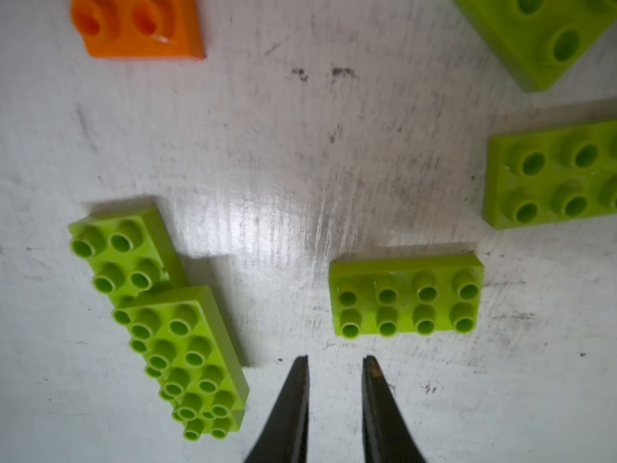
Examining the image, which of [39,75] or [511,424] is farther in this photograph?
[511,424]

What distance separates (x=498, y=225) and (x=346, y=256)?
6.2cm

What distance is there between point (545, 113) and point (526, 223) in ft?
0.125

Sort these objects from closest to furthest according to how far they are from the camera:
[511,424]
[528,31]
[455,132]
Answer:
[528,31], [455,132], [511,424]

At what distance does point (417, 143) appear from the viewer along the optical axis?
97mm

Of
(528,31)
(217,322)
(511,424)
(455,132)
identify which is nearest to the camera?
(528,31)

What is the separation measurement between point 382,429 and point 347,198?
0.074m

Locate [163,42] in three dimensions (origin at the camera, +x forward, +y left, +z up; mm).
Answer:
(81, 43, 53)

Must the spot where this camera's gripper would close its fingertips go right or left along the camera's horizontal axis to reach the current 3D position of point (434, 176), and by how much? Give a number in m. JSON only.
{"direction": "right", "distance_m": 0.042}

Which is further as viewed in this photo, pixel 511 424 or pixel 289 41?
pixel 511 424

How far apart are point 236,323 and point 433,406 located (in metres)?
0.126

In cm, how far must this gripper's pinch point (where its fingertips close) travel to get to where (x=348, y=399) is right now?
7.5

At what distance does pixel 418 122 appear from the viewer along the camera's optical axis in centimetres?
9.4

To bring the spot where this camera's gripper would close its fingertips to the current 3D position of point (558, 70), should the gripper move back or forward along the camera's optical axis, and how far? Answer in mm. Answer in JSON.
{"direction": "back", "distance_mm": 24}

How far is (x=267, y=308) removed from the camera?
13.3cm

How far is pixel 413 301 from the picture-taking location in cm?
11.0

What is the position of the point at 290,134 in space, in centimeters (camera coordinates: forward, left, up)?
(10.1, 0.7, 3.5)

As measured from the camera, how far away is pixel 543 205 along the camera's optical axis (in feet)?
0.287

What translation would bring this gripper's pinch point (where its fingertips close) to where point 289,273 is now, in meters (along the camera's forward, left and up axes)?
(0.029, 0.018, 0.031)

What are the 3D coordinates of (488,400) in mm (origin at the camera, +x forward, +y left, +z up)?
(147, -108, -94)

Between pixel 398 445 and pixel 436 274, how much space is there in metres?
0.063

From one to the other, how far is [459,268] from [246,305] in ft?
0.328

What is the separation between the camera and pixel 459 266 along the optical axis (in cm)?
10.3

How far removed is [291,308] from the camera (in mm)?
132

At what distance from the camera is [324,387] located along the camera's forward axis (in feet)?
0.495

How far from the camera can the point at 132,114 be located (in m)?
0.104
